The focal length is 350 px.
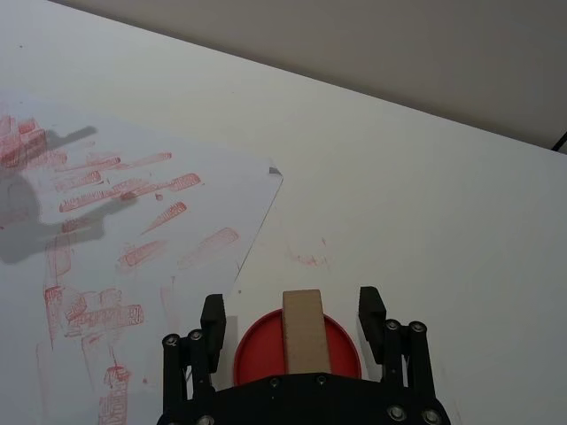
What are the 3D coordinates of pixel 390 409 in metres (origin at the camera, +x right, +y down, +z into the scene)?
(0.031, 0.057, 0.099)

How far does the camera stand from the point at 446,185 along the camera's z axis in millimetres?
270

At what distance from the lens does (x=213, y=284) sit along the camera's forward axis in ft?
0.719

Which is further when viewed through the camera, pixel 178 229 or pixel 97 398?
pixel 178 229

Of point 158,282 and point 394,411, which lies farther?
point 158,282

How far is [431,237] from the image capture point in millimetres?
243

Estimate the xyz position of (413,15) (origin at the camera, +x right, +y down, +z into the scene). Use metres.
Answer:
(0.105, -0.158, 0.276)

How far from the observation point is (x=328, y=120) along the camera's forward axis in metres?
0.313

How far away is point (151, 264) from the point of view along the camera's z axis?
226 mm

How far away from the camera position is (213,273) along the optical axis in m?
0.224

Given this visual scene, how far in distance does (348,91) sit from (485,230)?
0.176 m

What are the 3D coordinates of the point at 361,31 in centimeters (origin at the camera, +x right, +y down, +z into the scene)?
(7.0, -16.0, 30.5)

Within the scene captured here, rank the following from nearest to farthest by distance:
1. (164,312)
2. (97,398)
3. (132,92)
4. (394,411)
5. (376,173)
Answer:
(394,411), (97,398), (164,312), (376,173), (132,92)

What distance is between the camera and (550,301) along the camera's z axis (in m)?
0.215

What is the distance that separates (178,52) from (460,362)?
37.2cm

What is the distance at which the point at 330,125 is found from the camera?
0.311 meters

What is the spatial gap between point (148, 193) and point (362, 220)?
0.525ft

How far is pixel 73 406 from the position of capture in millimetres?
177

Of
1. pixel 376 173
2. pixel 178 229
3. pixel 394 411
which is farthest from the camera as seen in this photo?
pixel 376 173

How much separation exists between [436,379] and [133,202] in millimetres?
227

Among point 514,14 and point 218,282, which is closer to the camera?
point 218,282

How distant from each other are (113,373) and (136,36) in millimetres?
350

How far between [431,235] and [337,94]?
0.165 metres
